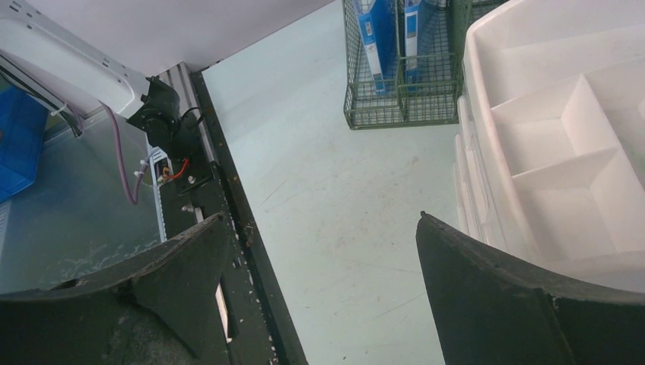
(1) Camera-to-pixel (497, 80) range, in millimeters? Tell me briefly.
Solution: It's about 279 mm away.
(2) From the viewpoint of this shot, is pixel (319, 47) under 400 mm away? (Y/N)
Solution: N.
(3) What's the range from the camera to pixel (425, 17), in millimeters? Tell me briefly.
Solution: Close to 488 mm.
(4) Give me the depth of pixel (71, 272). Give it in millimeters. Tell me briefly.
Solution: About 570 mm from the camera.
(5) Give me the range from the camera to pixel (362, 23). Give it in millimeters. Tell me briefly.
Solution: Around 467 mm.
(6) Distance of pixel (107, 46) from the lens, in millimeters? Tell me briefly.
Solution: I'd estimate 734 mm.
